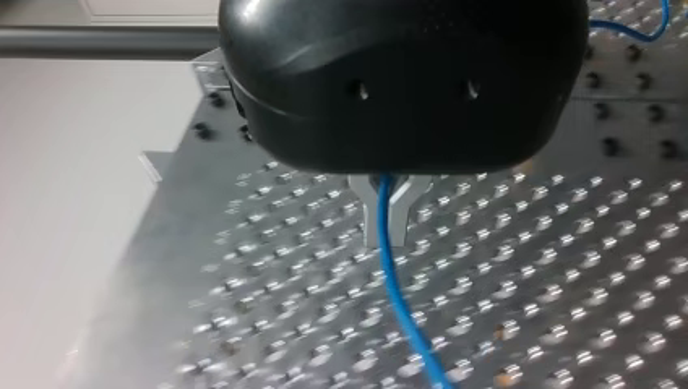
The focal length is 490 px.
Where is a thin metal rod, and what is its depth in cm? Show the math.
Position in the image: (153, 44)
Opposite edges: (109, 28), (109, 59)
Size in pixels = 59 − 28 = 31 px
Real size ≈ 2.7 cm
Distance = focal length × real size ÷ size in pixels = 490 × 2.7 ÷ 31 = 42.7 cm
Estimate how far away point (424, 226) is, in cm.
25.5
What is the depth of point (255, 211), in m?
0.269
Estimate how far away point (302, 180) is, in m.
0.281
